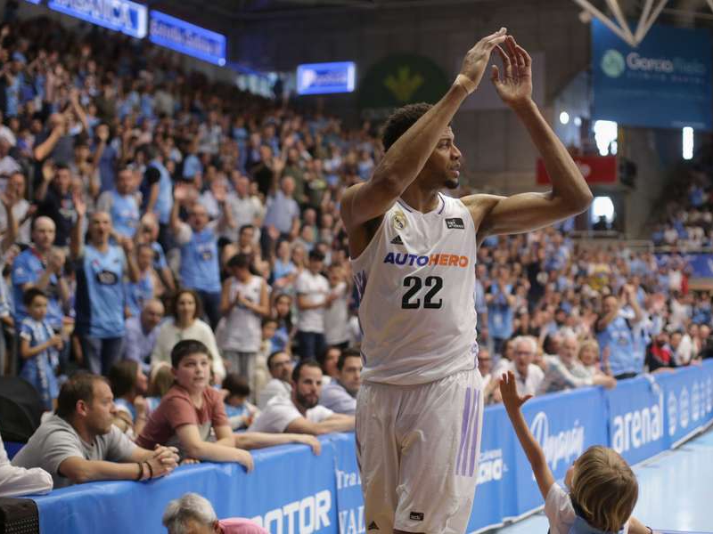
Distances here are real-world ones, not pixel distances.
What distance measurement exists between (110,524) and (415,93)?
2691 centimetres

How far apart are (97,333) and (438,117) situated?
21.5ft

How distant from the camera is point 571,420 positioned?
958cm

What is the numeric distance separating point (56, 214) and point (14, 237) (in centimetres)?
184

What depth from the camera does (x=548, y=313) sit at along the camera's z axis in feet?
58.0

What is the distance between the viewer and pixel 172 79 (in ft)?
72.5

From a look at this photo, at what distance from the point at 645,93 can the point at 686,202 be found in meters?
10.8

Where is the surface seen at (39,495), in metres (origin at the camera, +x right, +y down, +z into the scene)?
(-1.30, 0.94, 4.23)

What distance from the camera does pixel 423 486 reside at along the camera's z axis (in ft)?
11.6

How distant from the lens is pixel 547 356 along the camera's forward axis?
37.9ft

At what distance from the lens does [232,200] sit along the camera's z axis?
13876mm

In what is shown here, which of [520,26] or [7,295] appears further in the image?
[520,26]

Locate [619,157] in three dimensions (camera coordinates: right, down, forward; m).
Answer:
(8.33, -3.48, 32.46)

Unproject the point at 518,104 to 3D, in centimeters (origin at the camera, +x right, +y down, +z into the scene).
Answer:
(60, -60, 381)

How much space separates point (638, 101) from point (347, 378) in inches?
794

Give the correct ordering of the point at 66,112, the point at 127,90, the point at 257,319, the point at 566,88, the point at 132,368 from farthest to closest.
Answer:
the point at 566,88 > the point at 127,90 > the point at 66,112 > the point at 257,319 > the point at 132,368

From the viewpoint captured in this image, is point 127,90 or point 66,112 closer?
point 66,112

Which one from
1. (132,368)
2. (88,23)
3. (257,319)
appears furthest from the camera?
(88,23)

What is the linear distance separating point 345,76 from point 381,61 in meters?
1.25

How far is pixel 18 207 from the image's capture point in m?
10.3

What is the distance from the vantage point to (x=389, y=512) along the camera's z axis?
3617 mm

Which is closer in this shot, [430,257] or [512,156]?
[430,257]

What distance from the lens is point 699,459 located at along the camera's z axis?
12.3m
